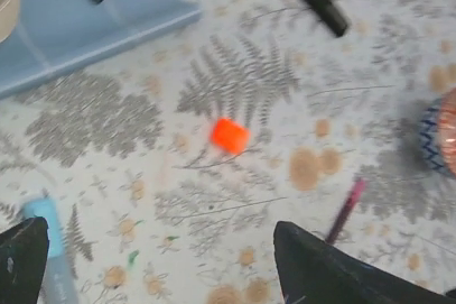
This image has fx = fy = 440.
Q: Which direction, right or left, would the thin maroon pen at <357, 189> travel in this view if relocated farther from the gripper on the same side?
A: right
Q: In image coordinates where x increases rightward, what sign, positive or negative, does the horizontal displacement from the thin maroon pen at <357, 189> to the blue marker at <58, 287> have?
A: negative
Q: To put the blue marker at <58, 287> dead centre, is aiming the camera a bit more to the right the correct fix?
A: no
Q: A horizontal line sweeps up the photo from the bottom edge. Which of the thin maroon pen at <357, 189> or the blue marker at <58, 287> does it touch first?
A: the blue marker
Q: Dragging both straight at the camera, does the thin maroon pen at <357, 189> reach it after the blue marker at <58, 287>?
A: yes
